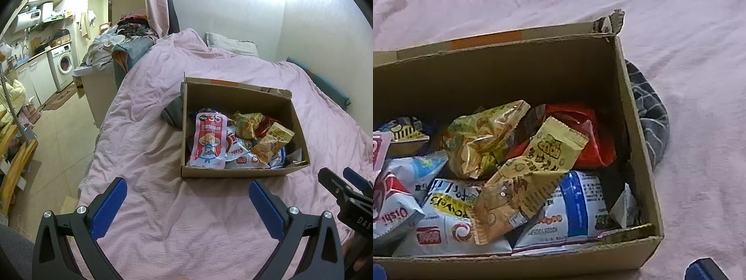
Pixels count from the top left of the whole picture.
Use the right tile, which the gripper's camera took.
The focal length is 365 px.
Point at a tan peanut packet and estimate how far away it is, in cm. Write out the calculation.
Position in the image: (532, 179)
Endpoints: (474, 237), (577, 131)
Size in the image = √((577 − 474)² + (237 − 131)²) = 148 px
Actual size ≈ 10.7 cm
Distance = focal length × actual size ÷ size in the image = 365 × 10.7 ÷ 148 = 26.4 cm
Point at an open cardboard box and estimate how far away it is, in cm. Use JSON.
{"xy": [491, 268], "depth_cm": 24.1}
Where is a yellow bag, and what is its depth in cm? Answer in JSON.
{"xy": [485, 138], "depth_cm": 30.2}
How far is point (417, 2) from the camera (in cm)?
75.6
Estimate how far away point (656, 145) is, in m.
0.361
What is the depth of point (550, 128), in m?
0.282
